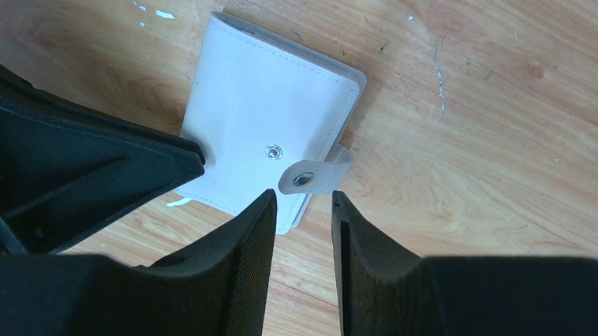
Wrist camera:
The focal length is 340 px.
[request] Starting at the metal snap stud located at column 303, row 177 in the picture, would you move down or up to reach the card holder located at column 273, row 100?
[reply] up
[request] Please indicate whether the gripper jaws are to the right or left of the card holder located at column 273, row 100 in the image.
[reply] right
